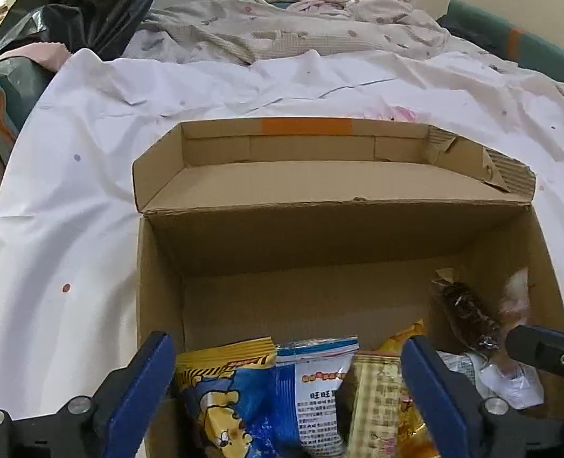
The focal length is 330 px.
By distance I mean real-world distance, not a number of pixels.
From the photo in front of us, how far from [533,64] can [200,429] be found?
1.398 meters

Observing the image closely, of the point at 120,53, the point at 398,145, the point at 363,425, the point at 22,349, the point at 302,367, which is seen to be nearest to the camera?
the point at 363,425

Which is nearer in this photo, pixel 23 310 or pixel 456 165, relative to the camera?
pixel 23 310

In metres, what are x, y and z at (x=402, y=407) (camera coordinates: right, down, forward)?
(0.077, 0.112, 0.179)

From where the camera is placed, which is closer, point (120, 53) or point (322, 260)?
point (322, 260)

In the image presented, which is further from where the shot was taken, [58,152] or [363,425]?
[58,152]

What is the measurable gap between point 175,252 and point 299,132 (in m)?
0.197

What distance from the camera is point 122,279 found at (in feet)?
0.967

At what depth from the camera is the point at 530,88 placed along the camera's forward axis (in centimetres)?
59.0

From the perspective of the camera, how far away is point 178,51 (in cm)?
72.8

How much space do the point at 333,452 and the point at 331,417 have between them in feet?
0.083

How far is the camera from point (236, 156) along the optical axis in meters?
0.342

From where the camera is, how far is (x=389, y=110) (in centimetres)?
50.9

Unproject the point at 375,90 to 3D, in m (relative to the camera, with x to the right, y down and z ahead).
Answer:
(0.189, -0.285, 0.618)

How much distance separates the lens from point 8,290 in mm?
241

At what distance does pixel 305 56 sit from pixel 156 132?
1.483ft

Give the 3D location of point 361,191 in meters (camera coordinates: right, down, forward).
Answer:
(0.050, -0.024, 0.204)

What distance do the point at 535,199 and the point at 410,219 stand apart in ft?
1.093

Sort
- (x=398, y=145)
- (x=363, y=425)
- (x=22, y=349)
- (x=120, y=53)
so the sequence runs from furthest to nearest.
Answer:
(x=120, y=53) > (x=398, y=145) > (x=22, y=349) > (x=363, y=425)

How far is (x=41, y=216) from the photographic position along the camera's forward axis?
29.2 centimetres

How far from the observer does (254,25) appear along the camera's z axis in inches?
33.53

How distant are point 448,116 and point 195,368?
0.573 metres

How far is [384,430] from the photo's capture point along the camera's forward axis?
0.162m
